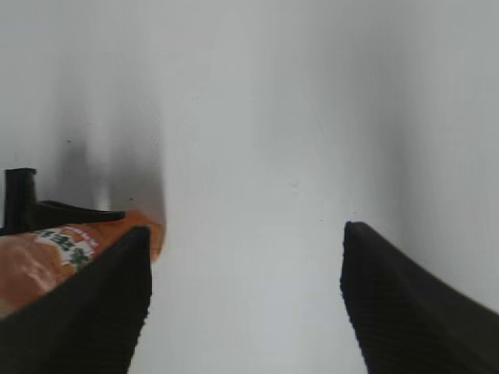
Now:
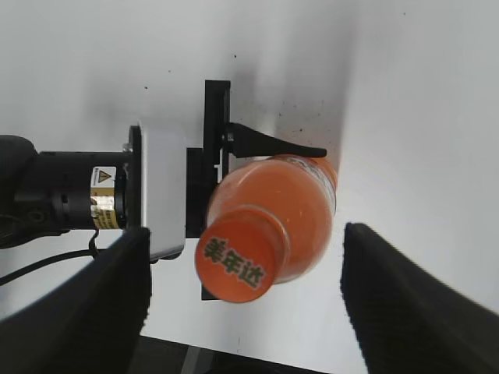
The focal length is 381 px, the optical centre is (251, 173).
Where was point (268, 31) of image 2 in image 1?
[94, 118]
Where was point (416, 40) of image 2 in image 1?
[207, 118]
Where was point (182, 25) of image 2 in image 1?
[23, 118]
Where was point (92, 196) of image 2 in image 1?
out of view
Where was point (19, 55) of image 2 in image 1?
out of view
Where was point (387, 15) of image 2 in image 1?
[183, 101]
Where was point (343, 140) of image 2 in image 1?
[164, 203]
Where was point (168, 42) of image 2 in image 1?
[13, 133]
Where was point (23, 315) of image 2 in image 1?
on the gripper
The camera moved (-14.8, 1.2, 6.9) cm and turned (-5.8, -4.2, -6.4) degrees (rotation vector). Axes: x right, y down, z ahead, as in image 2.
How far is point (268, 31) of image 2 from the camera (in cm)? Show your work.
Match in image 1: (94, 118)
Lens distortion: small
Corrected for the turn = (94, 118) rotated by (5.8, 4.2, 6.4) degrees = (132, 64)
Disparity in x = 132 - 268 = -136 px
Pixels from centre = 132 - 251 = -119 px
Depth = (focal length * move right - pixels from centre * move ahead) / disparity = (381 * (-14.8) - (-119) * 6.9) / (-136) = (-5638.8 - (-821.1)) / (-136) = -4817.7 / (-136) = 35.4 cm
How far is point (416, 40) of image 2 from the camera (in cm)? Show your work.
Match in image 1: (207, 118)
Lens distortion: small
Corrected for the turn = (207, 118) rotated by (5.8, 4.2, 6.4) degrees = (243, 75)
Disparity in x = 243 - 416 = -173 px
Pixels from centre = 243 - 251 = -8 px
Depth = (focal length * move right - pixels from centre * move ahead) / disparity = (381 * (-14.8) - (-8) * 6.9) / (-173) = (-5638.8 - (-55.2)) / (-173) = -5583.6 / (-173) = 32.3 cm
